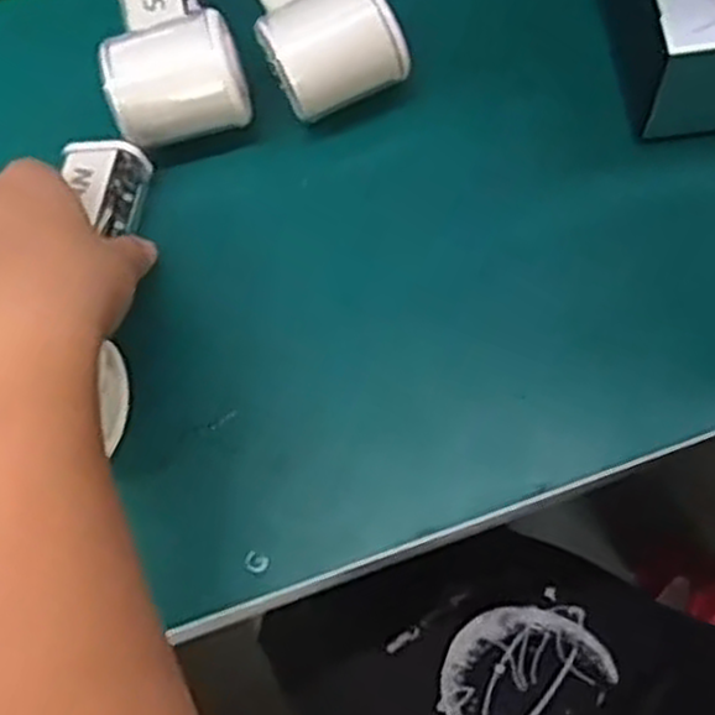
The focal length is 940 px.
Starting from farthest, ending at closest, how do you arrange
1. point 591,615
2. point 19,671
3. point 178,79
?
1. point 591,615
2. point 178,79
3. point 19,671

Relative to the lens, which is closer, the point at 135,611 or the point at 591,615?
the point at 135,611

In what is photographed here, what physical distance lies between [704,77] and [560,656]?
31.4 cm

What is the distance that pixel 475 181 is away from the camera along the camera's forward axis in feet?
1.51

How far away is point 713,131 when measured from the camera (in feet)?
1.44

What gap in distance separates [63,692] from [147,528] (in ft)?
0.44

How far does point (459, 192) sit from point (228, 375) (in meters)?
0.14

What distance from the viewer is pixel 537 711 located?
1.674 feet

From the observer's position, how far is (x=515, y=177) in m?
0.46

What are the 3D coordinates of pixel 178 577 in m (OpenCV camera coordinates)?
(-0.075, 0.091, 0.429)

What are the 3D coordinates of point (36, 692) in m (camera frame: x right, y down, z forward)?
(-0.091, 0.094, 0.296)

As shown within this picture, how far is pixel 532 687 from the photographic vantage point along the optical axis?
0.52m

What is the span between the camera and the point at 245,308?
1.493ft

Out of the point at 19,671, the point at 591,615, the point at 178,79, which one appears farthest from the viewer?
the point at 591,615

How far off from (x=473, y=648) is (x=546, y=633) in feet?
0.14

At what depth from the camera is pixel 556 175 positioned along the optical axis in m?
0.45

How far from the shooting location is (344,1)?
426 mm

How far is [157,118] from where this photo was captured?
17.40 inches

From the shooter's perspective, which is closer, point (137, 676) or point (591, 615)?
point (137, 676)

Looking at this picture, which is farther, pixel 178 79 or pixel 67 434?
pixel 178 79

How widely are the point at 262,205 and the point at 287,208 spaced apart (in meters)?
0.01

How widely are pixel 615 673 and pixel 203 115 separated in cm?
36.0

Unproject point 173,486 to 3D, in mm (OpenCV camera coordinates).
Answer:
(-80, 55, 438)
